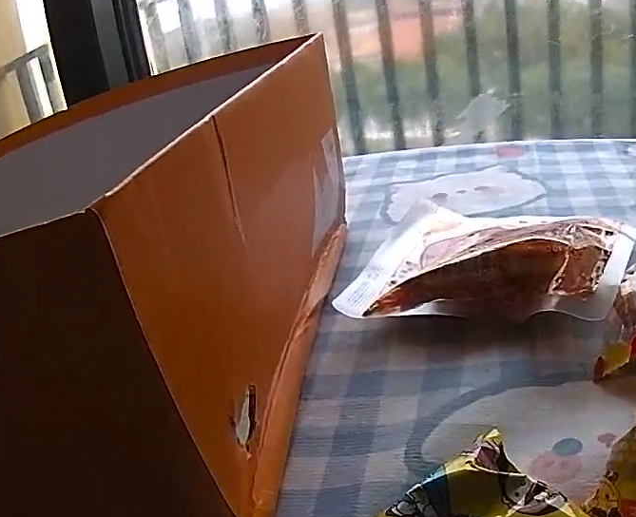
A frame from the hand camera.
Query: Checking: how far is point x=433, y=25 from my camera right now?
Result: 1.886m.
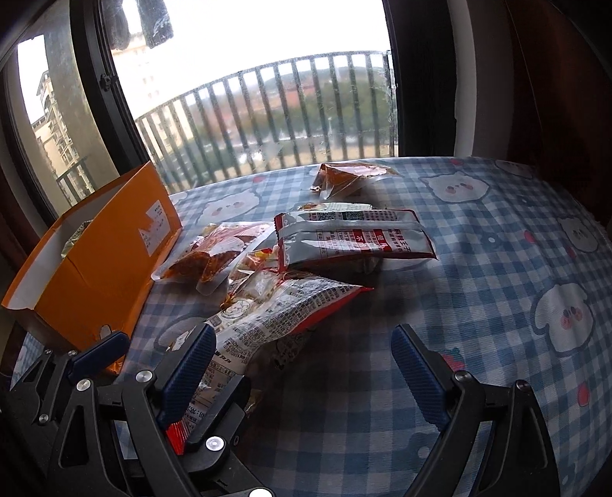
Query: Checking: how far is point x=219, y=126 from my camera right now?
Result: 1.826m.
